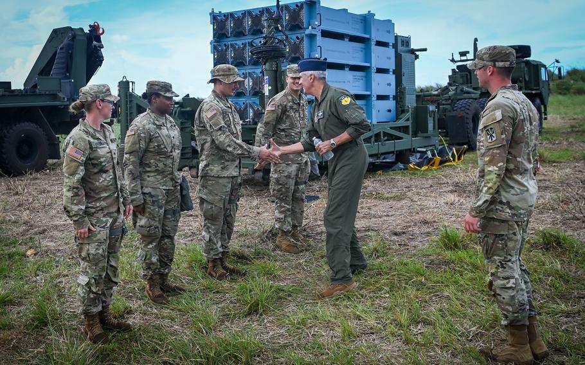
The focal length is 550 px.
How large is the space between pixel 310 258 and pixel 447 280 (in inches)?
59.5

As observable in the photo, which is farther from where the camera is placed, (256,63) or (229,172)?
(256,63)

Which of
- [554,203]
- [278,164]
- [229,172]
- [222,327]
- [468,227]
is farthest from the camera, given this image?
[554,203]

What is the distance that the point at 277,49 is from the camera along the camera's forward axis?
873cm

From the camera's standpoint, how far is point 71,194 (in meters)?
3.54

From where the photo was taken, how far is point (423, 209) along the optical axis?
772 cm

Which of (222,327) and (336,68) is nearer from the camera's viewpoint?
(222,327)

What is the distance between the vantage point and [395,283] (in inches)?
183

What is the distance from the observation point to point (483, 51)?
3.31 m

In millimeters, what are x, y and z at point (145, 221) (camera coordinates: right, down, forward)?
(-1150, 305, 4320)

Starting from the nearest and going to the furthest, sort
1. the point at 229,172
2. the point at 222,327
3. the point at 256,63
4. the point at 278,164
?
the point at 222,327 → the point at 229,172 → the point at 278,164 → the point at 256,63

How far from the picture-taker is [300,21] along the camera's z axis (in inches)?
361

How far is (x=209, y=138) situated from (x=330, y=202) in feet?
4.19

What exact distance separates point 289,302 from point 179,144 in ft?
5.19

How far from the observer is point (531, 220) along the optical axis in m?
6.59

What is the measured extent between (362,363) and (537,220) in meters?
4.16

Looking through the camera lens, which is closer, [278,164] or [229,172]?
[229,172]

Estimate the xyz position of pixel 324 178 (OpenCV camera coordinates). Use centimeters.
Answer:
(59, -8, 1009)

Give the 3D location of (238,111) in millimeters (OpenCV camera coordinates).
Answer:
(-966, -1279, 9930)

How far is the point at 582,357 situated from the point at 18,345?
11.9 ft

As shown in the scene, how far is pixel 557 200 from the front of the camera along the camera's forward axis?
7.47 metres

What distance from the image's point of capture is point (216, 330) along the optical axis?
153 inches

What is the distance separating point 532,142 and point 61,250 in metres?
4.87
